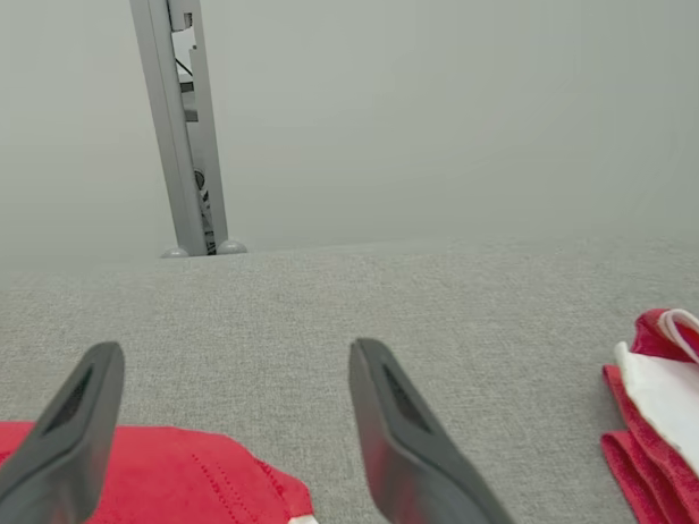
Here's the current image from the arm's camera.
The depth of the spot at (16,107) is 22.9 inches.
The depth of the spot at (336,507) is 7.9 inches.
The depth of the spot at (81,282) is 14.1 inches.
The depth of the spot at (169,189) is 26.2 inches.
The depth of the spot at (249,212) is 27.5 inches.
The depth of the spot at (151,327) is 11.9 inches.
